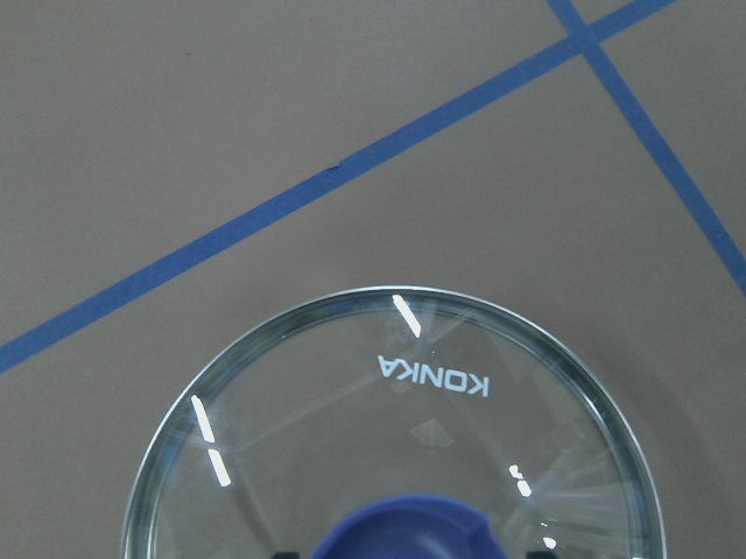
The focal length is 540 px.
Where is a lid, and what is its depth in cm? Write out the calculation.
Position in the image: (385, 422)
Edge pixels: (162, 423), (625, 423)
Size in pixels = 625 − 162 = 463 px
Real size ≈ 17.0 cm
Distance = focal length × real size ÷ size in pixels = 540 × 17.0 ÷ 463 = 19.8 cm
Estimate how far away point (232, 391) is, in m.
0.21
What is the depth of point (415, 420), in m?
0.22
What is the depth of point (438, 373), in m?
0.21
